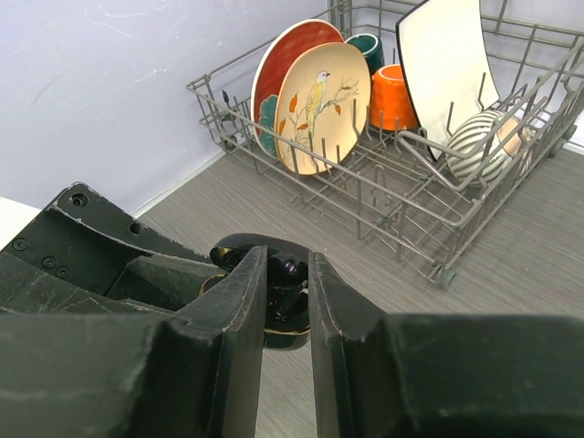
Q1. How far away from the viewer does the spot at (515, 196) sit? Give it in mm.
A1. 549 millimetres

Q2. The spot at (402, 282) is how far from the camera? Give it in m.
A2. 0.484 metres

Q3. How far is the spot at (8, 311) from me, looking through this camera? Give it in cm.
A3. 14.7 centimetres

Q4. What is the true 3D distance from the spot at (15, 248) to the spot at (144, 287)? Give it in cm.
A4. 6.5 centimetres

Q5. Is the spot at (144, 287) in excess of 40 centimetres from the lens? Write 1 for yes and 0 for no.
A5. 0

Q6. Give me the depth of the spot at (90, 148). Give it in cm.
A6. 57.0 centimetres

